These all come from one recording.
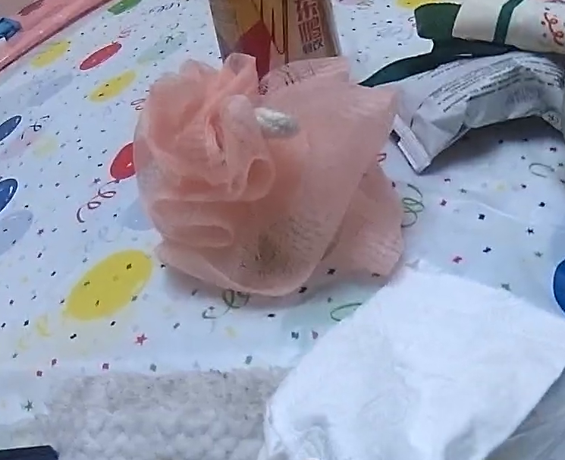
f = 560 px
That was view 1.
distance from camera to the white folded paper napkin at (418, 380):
18 cm
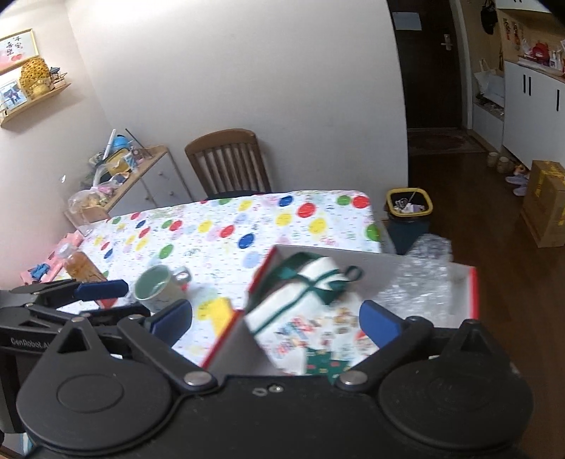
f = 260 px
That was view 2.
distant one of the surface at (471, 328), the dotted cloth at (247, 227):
the dotted cloth at (247, 227)
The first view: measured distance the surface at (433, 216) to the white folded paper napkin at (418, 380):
11 cm
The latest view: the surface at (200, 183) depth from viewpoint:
153 cm
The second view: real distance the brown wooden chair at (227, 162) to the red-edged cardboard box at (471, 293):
133 cm
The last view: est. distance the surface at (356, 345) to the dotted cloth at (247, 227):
43 cm
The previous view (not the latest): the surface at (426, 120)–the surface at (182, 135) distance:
13 cm
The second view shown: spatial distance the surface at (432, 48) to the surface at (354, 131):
196 cm
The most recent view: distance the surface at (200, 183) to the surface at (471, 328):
160 cm
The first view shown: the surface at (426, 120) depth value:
29 cm
